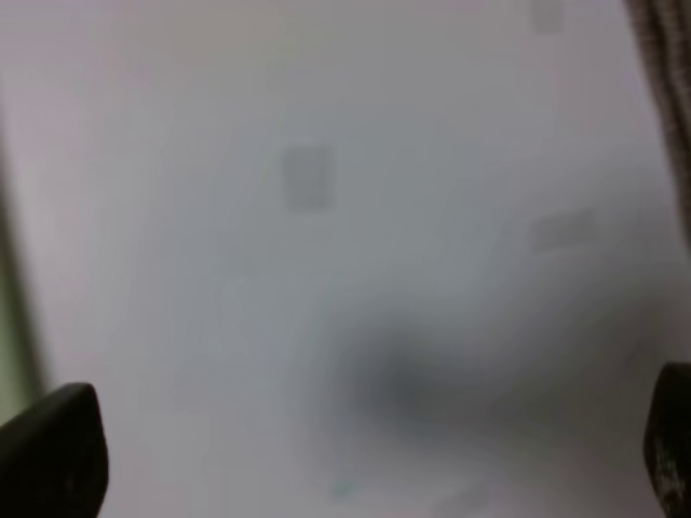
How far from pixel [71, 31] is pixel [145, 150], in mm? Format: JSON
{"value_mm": 54}
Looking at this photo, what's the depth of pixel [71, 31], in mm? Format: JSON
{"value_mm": 263}
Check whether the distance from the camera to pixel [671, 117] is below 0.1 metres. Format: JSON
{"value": false}
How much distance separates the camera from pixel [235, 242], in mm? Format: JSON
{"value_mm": 269}
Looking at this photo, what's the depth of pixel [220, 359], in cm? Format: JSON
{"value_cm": 26.8}
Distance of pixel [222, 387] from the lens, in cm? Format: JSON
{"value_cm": 26.8}
